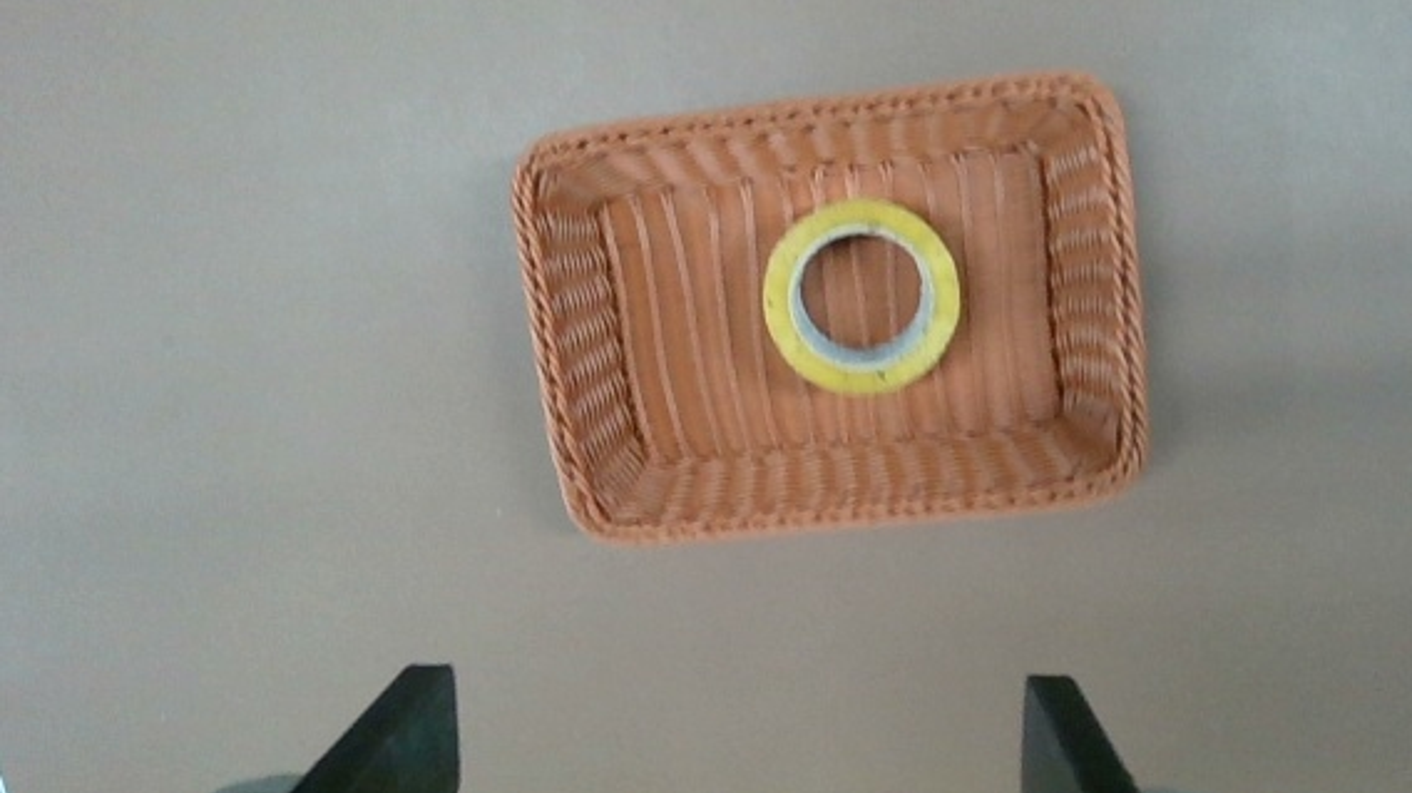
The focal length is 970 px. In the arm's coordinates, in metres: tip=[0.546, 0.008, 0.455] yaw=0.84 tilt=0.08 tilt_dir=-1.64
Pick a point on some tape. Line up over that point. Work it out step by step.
Tape: at (836, 366)
Where the gripper would land: (827, 377)
Offset right in the picture ≈ 0.005 m
Offset up in the picture ≈ 0.006 m
Picture right, in the arm's axes = (cos(yaw), sin(yaw)) = (cos(0.84), sin(0.84)) = (0.667, 0.745)
Picture up, in the arm's axes = (-sin(yaw), cos(yaw)) = (-0.745, 0.667)
Move = offset right · picture right + offset up · picture up = 0.005 · (0.667, 0.745) + 0.006 · (-0.745, 0.667) = (-0.001, 0.008) m
New position = tip + move = (0.546, 0.008) + (-0.001, 0.008) = (0.545, 0.016) m
Length of the move = √((-0.001)² + 0.008²) = 0.008 m
Lined up to begin with (within 0.02 m)? 0.008 < 0.02, so yes
